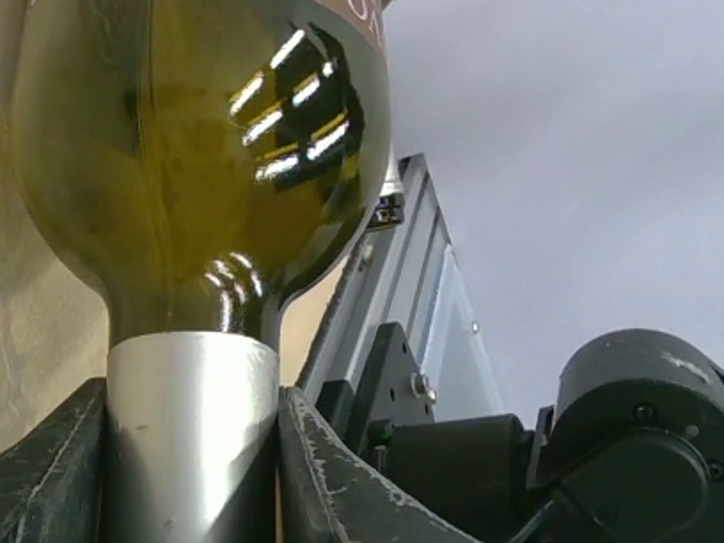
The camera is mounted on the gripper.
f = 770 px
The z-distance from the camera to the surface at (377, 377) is 36.6 cm.
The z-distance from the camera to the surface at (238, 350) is 11.8 cm.
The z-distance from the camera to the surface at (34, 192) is 12.7 cm.
